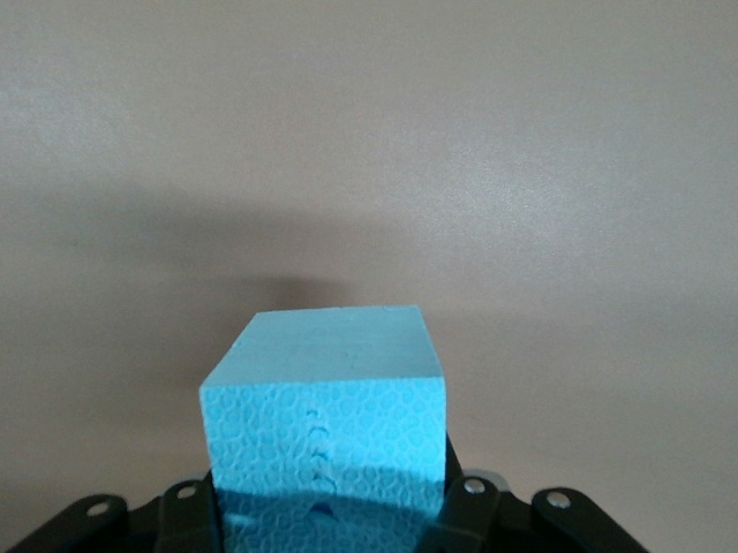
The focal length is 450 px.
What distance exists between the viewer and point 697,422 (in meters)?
0.27

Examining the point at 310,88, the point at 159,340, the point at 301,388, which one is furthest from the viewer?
the point at 159,340

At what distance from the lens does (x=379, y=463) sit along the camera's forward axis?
110 mm

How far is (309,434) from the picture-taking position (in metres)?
0.11

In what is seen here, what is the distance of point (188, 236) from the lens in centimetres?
25.0

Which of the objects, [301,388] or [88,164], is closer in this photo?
[301,388]

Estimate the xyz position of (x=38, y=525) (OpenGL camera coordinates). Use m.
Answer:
(-0.207, -0.154, -0.276)

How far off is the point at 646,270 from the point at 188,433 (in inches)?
11.36

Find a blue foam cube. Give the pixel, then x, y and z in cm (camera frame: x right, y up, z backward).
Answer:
(325, 432), at (-1.1, -3.7, -10.8)

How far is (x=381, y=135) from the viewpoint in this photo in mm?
243

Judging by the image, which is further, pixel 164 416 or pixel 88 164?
pixel 164 416

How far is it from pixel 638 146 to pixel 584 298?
0.294 feet

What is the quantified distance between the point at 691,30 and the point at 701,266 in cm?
12.9

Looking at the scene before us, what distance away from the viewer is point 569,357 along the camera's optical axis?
10.47 inches

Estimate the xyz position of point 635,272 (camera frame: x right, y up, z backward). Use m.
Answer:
(0.154, 0.003, -0.258)

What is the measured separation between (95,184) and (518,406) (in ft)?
0.90

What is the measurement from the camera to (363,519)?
11.3 cm

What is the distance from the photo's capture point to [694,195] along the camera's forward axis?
25.1 cm
